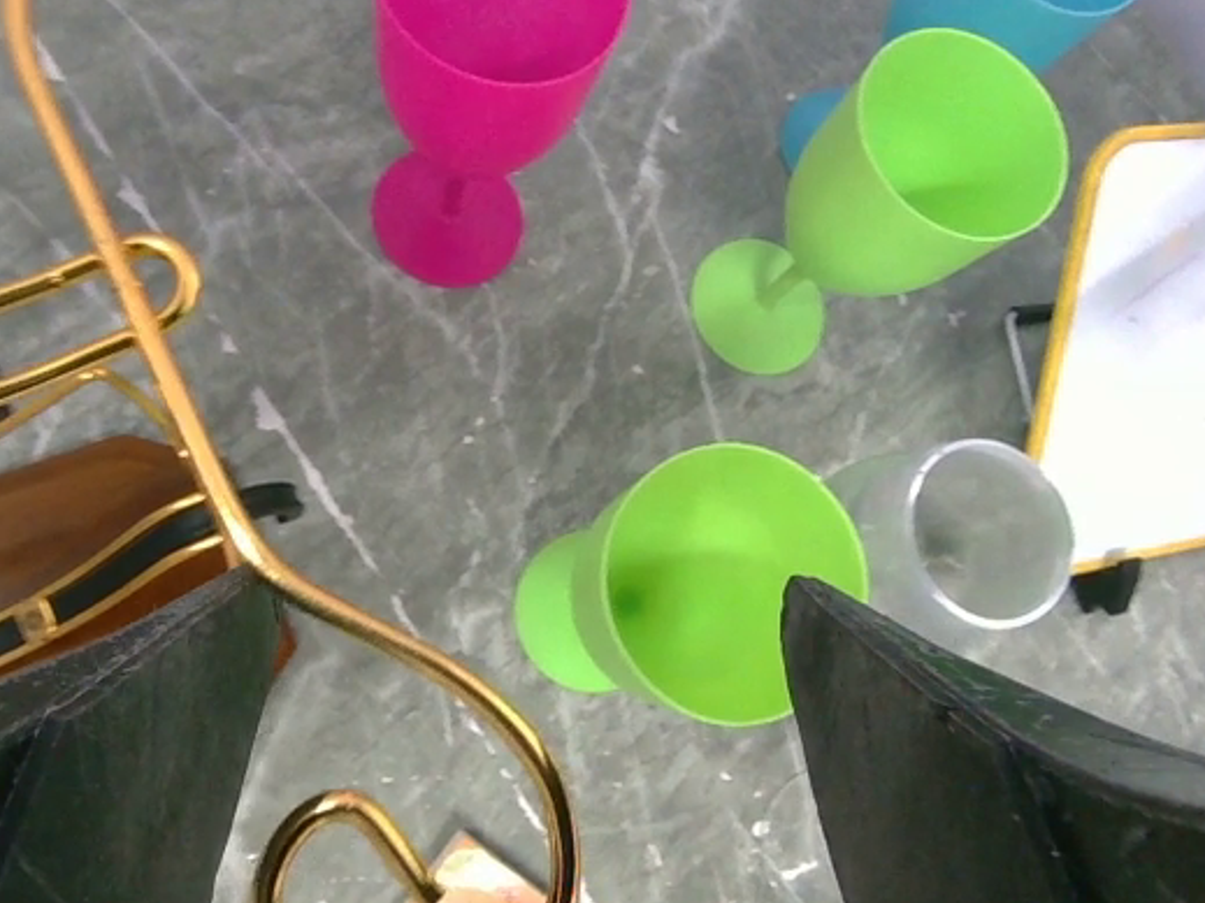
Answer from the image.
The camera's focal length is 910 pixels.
Not the length, the width: how wide is the lime green goblet seen at 939,161? Answer: roughly 7 cm
So how long's the lime green goblet seen at 939,161? Answer: roughly 18 cm
What's the z-distance of the pink goblet seen at 500,10 from the camera? Answer: roughly 34 cm
